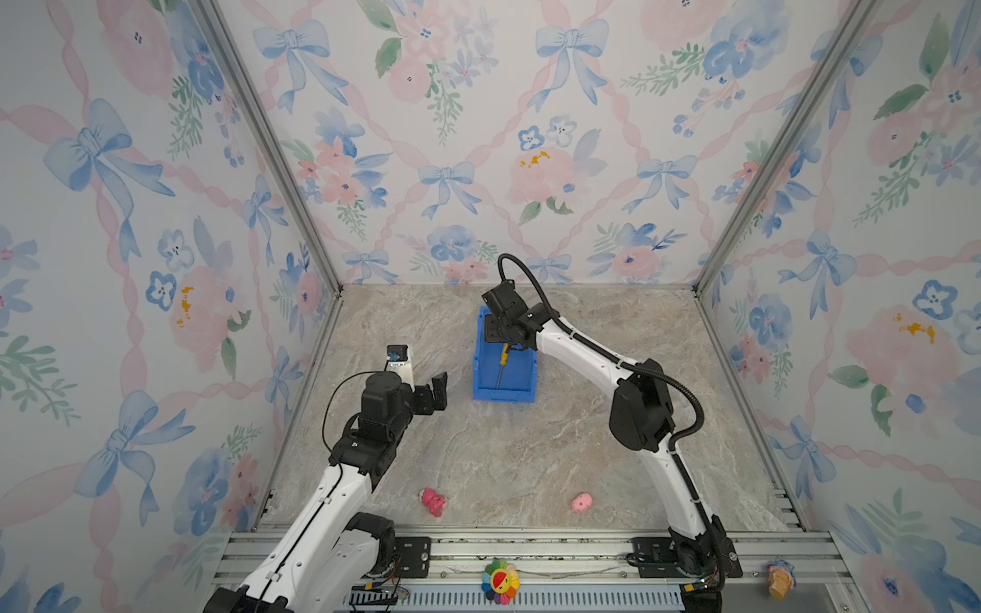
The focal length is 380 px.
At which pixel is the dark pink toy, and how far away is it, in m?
(435, 503), 0.790 m
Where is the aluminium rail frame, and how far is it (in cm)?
(437, 572), 74.5 cm
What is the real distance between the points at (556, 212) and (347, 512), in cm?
86.7
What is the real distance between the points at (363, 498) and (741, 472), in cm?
81.3
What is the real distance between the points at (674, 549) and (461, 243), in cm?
90.5
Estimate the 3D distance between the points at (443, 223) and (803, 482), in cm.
107.5
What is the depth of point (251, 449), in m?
0.833
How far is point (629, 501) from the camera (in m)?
0.827
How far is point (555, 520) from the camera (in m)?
0.803
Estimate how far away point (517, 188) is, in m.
1.000
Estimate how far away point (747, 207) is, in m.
0.999
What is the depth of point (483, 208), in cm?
104.7
